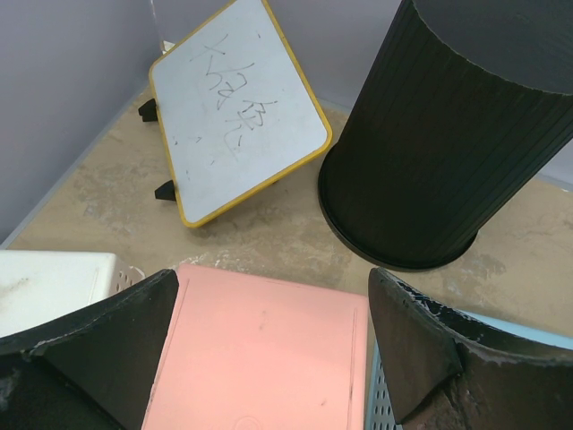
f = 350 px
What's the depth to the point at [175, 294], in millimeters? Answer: Approx. 147 millimeters.
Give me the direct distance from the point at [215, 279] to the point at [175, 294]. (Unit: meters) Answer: Approx. 0.191 meters.
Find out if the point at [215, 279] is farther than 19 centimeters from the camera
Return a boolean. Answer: True
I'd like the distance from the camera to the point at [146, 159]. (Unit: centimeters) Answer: Approx. 49.4 centimeters.
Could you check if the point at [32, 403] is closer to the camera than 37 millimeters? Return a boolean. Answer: False
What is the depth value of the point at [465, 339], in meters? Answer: Approx. 0.075 meters.
